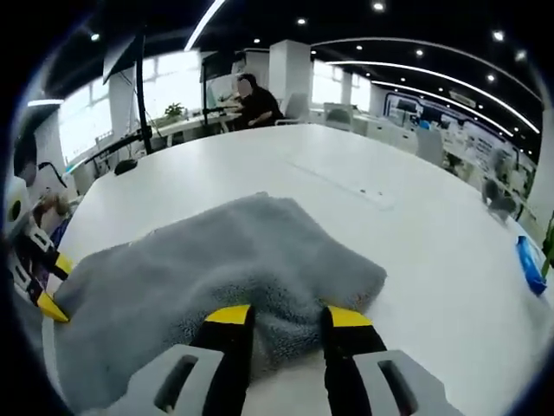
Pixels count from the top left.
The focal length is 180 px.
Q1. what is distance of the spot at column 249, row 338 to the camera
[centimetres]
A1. 8.1 cm

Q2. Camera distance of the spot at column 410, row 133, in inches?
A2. 62.5 in

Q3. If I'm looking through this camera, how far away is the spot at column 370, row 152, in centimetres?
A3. 51.5 cm

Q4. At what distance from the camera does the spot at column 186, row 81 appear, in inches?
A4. 101.8 in

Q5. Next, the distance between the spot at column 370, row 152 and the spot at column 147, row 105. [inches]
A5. 159.1 in

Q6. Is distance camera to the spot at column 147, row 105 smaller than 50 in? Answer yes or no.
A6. No

